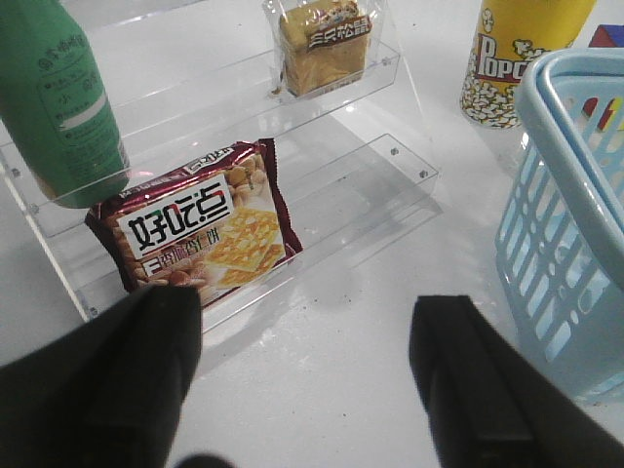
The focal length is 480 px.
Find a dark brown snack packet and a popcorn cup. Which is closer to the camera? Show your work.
Dark brown snack packet: pixel (207, 226), depth ~ 35.8 cm
Popcorn cup: pixel (517, 29), depth ~ 49.2 cm
Comparison: 35.8 < 49.2
Answer: dark brown snack packet
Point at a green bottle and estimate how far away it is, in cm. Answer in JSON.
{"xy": [55, 106], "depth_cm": 29.1}
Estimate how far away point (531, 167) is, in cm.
36.1
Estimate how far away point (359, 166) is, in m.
0.542
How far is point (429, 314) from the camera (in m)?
0.103
